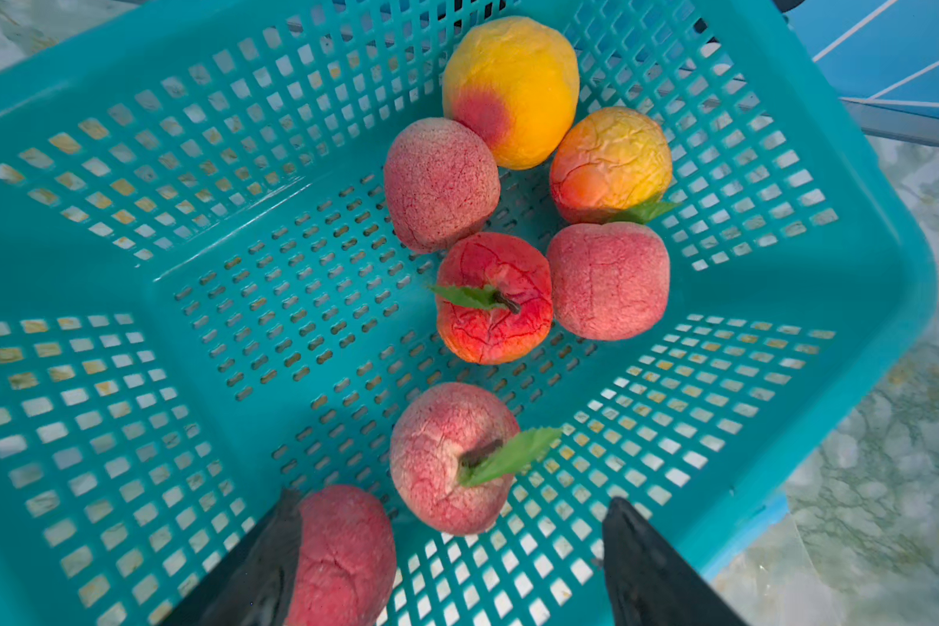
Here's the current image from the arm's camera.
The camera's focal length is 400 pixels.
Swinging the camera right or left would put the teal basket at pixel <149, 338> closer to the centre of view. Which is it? Left
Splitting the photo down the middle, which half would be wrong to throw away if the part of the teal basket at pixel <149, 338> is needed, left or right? Left
